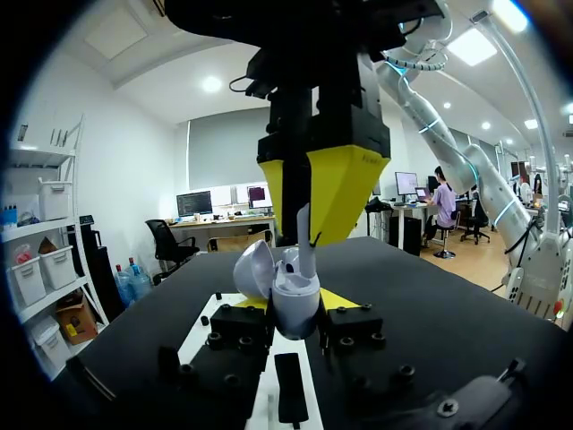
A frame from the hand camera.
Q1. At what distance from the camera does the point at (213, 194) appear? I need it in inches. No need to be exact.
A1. 108

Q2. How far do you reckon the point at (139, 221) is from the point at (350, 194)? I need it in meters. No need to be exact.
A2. 2.69

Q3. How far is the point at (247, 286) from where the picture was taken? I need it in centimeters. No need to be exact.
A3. 9

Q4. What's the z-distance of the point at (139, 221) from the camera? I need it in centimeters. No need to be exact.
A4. 182

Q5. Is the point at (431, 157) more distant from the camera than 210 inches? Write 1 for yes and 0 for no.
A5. 0

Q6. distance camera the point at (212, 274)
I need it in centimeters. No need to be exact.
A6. 44

